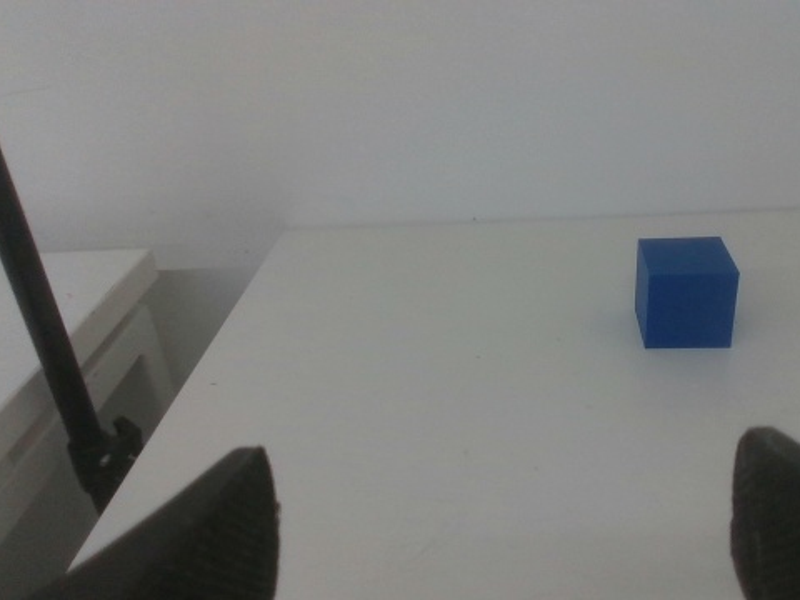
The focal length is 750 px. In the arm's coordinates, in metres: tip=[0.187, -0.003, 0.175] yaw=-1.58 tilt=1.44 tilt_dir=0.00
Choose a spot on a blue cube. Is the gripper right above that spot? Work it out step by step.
Blue cube: at (685, 292)
Spot straight below the gripper: below the image
Offset right in the image ≈ 0.108 m
Offset up in the image ≈ 0.302 m
Image right, in the arm's axes = (cos(yaw), sin(yaw)) = (cos(-1.58), sin(-1.58)) = (-0.009, -1.000)
Image up, in the arm's axes = (-sin(yaw), cos(yaw)) = (1.000, -0.009)
Move = offset right × image right + offset up × image up = 0.108 × (-0.009, -1.000) + 0.302 × (1.000, -0.009) = (0.301, -0.111) m
New position = tip + move = (0.187, -0.003) + (0.301, -0.111) = (0.488, -0.114) m
Length of the move = √(0.301² + (-0.111)²) = 0.321 m
Lined up (within 0.02 m)? 0.321 ≥ 0.02, so no
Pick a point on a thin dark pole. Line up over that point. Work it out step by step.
Thin dark pole: at (29, 274)
Spot straight below the gripper: below the image
Offset right in the image ≈ -0.260 m
Offset up in the image ≈ 0.286 m
Image right, in the arm's axes = (cos(yaw), sin(yaw)) = (cos(-1.58), sin(-1.58)) = (-0.009, -1.000)
Image up, in the arm's axes = (-sin(yaw), cos(yaw)) = (1.000, -0.009)
Move = offset right × image right + offset up × image up = -0.260 × (-0.009, -1.000) + 0.286 × (1.000, -0.009) = (0.288, 0.257) m
New position = tip + move = (0.187, -0.003) + (0.288, 0.257) = (0.475, 0.254) m
Length of the move = √(0.288² + 0.257²) = 0.386 m
Already lined up (within 0.02 m)? 0.386 ≥ 0.02, so no
